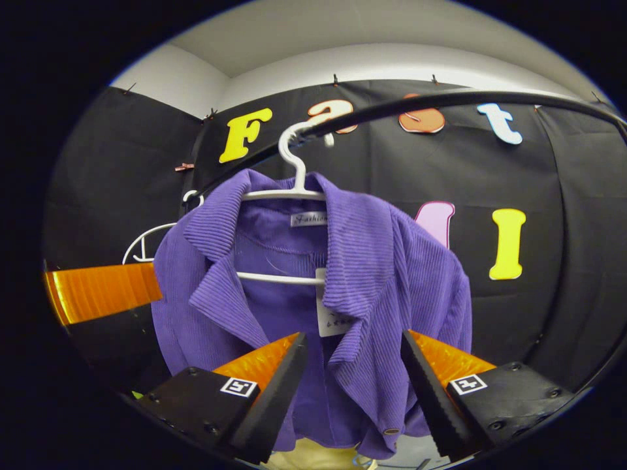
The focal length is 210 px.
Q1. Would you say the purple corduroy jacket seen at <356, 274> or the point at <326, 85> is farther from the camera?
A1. point at <326, 85>

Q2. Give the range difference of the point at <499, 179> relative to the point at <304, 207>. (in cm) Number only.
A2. 29.8

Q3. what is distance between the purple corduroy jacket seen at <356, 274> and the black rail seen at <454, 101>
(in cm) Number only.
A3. 18.4

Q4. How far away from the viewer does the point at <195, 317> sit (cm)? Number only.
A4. 18.0

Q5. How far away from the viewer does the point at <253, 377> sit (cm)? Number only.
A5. 7.6

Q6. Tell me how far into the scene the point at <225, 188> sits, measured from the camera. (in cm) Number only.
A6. 18.8

